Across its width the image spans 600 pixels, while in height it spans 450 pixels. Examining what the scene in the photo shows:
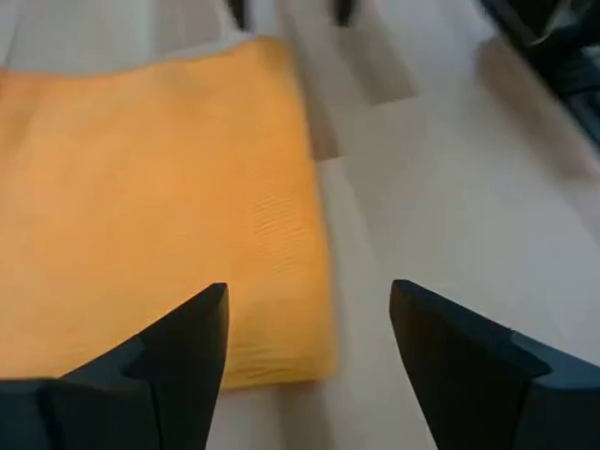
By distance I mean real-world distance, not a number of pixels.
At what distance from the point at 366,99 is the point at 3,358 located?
0.623 feet

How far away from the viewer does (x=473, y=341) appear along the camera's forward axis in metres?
0.07

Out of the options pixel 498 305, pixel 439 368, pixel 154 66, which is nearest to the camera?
pixel 439 368

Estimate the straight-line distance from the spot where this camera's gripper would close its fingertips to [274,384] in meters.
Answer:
0.04

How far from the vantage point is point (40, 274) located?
0.519 ft

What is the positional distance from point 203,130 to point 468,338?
0.518ft

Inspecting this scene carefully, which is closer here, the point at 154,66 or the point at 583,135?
the point at 583,135

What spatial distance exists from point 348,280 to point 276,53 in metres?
0.14

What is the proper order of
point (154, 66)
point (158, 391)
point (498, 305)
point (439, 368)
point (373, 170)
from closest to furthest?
point (158, 391) → point (439, 368) → point (498, 305) → point (373, 170) → point (154, 66)

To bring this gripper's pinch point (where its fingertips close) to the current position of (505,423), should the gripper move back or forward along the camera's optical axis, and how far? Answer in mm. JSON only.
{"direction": "back", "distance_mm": 47}

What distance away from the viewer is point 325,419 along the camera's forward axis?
4.99 inches

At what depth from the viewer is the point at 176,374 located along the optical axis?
0.06 meters

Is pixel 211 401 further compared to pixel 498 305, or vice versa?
pixel 498 305

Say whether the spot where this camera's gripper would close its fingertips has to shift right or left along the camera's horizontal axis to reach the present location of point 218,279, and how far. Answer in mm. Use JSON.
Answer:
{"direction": "left", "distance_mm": 33}

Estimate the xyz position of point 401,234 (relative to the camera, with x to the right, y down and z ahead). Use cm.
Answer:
(3.9, 0.4, 16.0)

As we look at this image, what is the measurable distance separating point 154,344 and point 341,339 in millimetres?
84

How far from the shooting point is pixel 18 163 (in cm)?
19.1

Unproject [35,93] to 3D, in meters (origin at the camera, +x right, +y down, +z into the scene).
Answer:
(-0.150, -0.075, 0.218)

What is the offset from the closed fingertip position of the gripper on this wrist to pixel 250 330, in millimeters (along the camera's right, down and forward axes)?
(-19, 17, 30)

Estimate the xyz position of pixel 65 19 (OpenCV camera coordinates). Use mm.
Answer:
(-157, -138, 259)

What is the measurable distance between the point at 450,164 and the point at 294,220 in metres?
0.07

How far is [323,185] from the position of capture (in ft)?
0.57

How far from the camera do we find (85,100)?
8.30 inches

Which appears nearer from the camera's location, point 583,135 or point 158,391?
point 158,391

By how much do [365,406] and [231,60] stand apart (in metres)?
0.18

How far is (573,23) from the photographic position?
0.19 meters

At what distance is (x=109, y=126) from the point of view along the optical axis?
0.20 m
